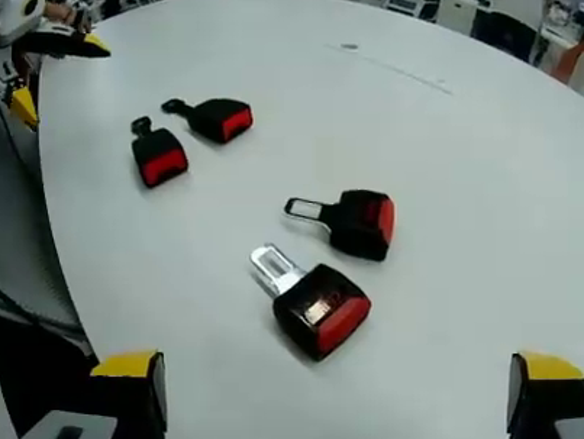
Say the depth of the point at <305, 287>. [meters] 0.191 meters
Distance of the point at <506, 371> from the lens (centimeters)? 15.8 centimeters
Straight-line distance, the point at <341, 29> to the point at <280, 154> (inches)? 25.2 inches
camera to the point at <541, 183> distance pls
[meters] 0.304 meters
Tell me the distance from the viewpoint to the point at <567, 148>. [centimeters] 38.3 centimeters
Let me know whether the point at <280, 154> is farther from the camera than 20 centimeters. yes
